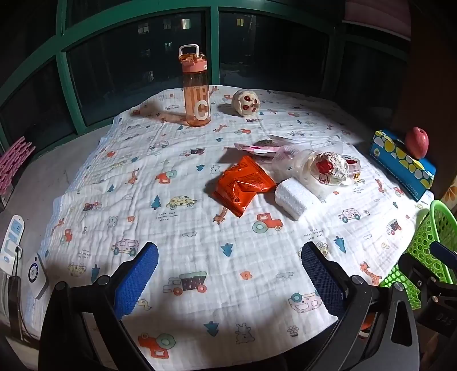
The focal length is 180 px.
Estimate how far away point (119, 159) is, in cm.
37.7
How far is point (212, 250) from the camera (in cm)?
22.3
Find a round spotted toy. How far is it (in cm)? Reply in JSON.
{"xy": [246, 103], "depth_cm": 47.4}
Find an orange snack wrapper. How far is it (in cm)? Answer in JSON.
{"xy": [243, 190], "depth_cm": 27.7}
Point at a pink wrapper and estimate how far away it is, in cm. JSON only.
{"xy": [257, 149], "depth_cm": 31.4}
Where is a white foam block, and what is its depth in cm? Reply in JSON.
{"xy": [294, 198], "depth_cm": 25.3}
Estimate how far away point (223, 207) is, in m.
0.272
